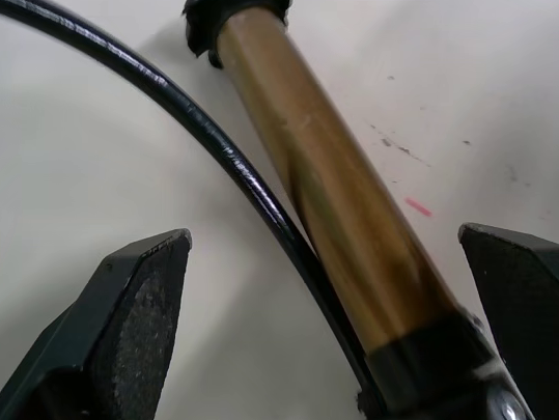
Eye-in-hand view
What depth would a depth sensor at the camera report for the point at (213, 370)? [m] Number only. 0.120
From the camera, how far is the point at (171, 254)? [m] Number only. 0.091
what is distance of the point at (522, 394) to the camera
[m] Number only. 0.078
